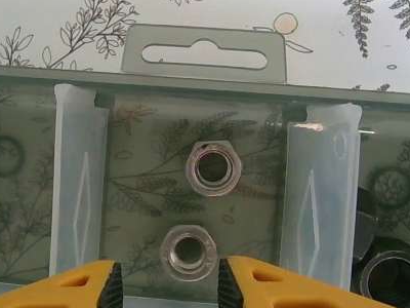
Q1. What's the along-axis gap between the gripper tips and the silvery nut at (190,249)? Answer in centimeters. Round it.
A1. 5 centimeters.

